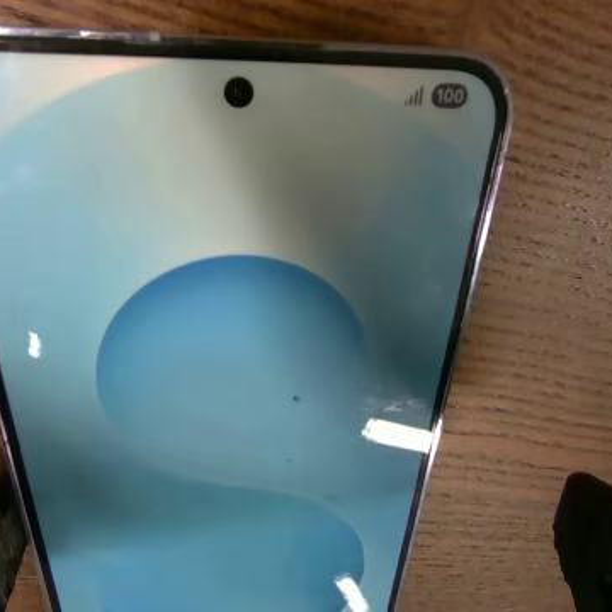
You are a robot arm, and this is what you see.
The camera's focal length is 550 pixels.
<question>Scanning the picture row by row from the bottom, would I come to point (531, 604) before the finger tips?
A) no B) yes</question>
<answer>B) yes</answer>
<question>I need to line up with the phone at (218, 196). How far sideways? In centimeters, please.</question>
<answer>0.9 cm to the left</answer>
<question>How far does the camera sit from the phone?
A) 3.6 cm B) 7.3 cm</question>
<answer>B) 7.3 cm</answer>
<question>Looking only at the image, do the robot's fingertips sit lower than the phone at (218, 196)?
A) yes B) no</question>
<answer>A) yes</answer>
